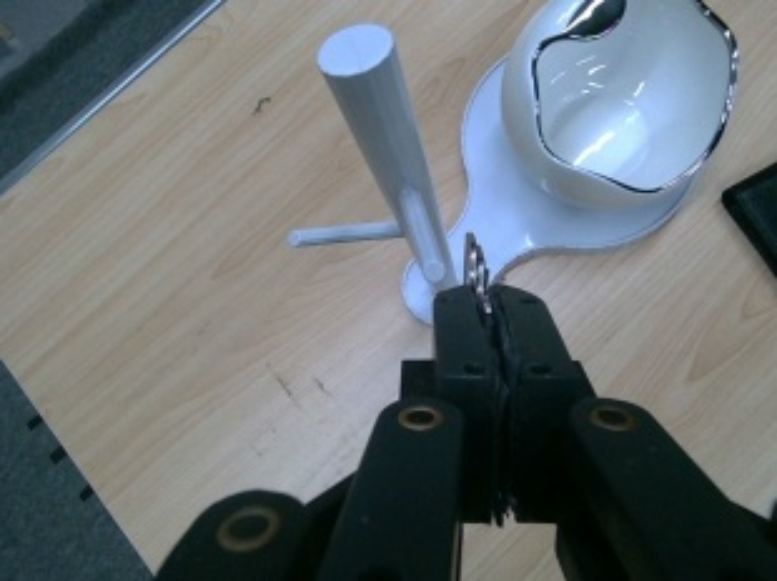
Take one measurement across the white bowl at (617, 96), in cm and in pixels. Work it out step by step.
Real span ≈ 13.5 cm
Edges: (502, 103), (730, 103)
Span in pixels = 730 - 502 = 228 px
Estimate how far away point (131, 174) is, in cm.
42.9
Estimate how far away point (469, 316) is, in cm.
9.7
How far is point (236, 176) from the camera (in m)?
0.419
